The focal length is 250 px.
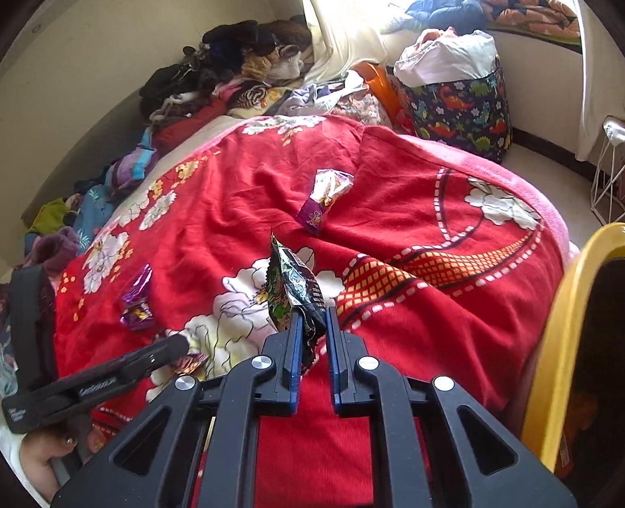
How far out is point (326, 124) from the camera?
373mm

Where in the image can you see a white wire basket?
[613,179]

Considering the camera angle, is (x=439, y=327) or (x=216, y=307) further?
(x=216, y=307)

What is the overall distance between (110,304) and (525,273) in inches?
19.28

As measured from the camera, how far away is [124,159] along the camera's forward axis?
96.2cm

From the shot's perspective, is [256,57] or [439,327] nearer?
[439,327]

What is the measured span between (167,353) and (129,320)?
0.124 meters

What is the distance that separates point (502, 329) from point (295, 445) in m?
0.150

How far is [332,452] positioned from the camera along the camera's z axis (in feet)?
0.357

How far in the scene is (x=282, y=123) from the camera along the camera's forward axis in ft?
1.739

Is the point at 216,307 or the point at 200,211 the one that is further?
the point at 200,211

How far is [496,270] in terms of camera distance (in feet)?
0.458

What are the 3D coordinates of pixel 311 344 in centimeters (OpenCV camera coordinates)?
(0.0, 4.4, 11.3)

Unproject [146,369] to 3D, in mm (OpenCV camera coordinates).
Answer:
(-115, 80, 129)

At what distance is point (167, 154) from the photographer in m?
1.182

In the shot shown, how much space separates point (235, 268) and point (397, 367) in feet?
0.551

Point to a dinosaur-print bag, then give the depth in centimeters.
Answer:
(461,110), 74.8 centimeters

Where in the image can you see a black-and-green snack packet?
(294, 287)

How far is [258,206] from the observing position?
11.29 inches

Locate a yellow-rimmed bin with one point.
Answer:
(557, 352)

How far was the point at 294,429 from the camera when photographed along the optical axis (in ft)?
0.403
